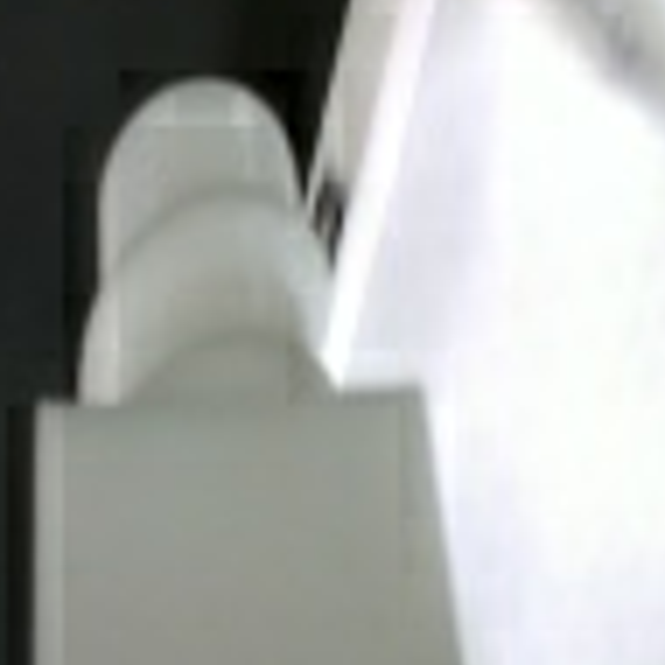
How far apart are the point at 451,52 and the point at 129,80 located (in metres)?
0.068

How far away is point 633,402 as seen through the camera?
26.4cm

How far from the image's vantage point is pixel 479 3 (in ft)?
0.794

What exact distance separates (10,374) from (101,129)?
36mm

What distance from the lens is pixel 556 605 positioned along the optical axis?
26.8 centimetres

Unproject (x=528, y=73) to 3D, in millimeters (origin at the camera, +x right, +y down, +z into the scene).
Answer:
(41, -31, 246)

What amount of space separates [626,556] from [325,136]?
0.093 m

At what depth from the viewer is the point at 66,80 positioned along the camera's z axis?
227 mm

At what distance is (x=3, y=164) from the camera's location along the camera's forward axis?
0.226 meters

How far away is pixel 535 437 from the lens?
260mm

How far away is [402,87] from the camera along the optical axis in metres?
0.232

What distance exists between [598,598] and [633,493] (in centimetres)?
1.6

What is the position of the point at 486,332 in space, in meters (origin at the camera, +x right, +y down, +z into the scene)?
(0.034, 0.000, 0.254)

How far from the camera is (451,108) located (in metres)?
0.244

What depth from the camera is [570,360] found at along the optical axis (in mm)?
259

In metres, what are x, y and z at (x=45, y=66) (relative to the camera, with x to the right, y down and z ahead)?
(-0.059, -0.031, 0.225)

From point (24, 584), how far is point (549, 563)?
0.399ft

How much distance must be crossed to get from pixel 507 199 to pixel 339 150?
3.9 centimetres
